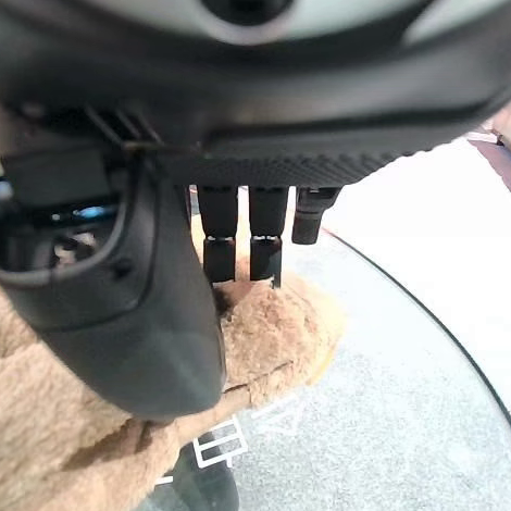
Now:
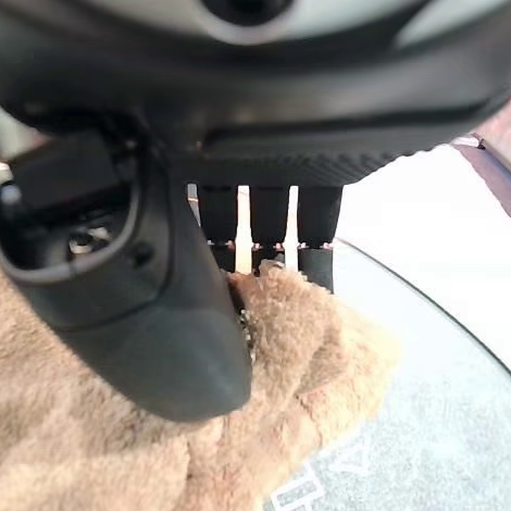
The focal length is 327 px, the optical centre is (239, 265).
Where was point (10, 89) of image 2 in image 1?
on the gripper
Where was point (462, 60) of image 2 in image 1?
on the gripper
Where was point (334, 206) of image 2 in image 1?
on the gripper
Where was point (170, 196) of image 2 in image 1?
on the gripper
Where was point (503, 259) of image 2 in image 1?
out of view
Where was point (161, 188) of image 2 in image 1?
on the gripper
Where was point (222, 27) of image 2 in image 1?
on the gripper
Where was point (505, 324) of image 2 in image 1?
out of view
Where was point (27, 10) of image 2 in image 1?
on the gripper
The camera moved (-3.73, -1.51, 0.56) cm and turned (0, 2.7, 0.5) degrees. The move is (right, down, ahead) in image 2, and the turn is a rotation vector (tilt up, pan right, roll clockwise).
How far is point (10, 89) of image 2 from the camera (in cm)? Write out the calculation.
Same point in image 1: it moves with the camera, so can't triangulate
Depth ≈ 5.0 cm
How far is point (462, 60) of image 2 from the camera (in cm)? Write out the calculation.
Same point in image 1: it moves with the camera, so can't triangulate
Depth ≈ 4.8 cm
